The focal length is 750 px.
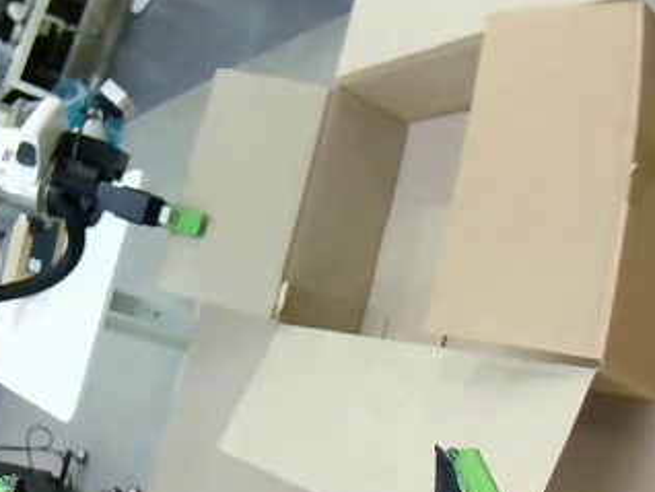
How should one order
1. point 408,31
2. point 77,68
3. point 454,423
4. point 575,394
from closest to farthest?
point 575,394 → point 454,423 → point 408,31 → point 77,68

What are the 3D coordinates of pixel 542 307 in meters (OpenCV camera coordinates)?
(0.132, 0.036, 0.447)

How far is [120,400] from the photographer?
3.01 metres

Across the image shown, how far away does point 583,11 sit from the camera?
490mm

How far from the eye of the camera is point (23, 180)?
0.70 metres

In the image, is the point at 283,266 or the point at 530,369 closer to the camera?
the point at 530,369

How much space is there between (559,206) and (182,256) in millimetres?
427

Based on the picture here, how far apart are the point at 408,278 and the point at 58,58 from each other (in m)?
4.33

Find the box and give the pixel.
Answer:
(447, 211)

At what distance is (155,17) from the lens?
441.7 centimetres

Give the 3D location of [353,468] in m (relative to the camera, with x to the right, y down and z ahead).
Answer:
(0.022, 0.164, 0.545)

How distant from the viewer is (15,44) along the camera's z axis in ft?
13.67

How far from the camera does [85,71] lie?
14.805ft

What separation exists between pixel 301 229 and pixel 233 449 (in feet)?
0.71

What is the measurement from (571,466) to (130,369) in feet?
8.96

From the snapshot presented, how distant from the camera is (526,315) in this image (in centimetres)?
45.2

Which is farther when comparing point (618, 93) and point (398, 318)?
point (398, 318)

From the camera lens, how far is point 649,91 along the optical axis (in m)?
0.46
